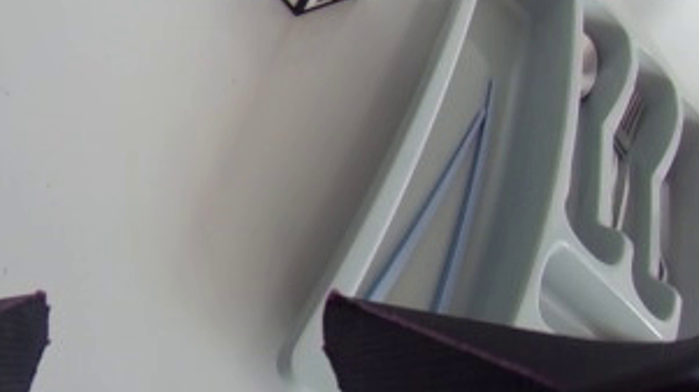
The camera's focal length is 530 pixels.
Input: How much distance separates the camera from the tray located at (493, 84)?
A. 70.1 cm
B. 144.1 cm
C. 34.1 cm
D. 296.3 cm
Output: C
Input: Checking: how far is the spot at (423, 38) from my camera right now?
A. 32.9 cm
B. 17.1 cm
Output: A
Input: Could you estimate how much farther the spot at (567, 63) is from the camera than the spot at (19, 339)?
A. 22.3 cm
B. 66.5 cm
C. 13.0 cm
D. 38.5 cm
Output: A
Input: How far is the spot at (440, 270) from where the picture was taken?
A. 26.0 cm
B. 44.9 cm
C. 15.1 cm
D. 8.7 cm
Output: A
